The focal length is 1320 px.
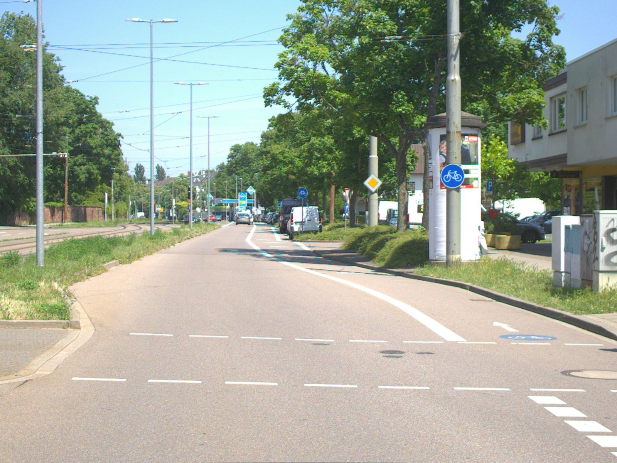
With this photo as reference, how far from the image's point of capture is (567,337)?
17655mm

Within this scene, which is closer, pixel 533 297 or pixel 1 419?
pixel 1 419

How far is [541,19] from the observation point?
39404 millimetres

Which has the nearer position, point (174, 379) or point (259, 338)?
point (174, 379)

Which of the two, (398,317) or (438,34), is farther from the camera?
(438,34)

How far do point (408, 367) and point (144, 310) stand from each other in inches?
286

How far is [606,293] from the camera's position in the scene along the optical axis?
71.2 feet

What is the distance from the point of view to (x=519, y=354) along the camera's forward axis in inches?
609

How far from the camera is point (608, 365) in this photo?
14618 mm

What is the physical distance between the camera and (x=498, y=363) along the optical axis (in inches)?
576

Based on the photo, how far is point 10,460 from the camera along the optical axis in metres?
8.30

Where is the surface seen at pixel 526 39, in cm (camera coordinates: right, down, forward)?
(782, -686, 4748)

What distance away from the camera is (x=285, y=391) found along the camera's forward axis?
11.9 meters

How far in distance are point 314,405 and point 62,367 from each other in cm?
324

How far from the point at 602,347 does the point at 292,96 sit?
107 feet

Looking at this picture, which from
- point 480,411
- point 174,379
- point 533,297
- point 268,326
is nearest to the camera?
point 480,411

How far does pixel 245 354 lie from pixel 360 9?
2641cm

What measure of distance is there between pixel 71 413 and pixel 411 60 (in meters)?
31.4

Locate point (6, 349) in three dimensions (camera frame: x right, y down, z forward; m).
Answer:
(-3.30, 1.28, 14.42)

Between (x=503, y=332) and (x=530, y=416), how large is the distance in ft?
25.1

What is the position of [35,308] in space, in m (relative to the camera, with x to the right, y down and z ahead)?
(-3.82, 1.07, 18.49)

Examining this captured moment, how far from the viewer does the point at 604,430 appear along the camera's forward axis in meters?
10.1

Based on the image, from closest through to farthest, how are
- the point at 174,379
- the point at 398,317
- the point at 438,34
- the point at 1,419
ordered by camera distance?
the point at 1,419
the point at 174,379
the point at 398,317
the point at 438,34
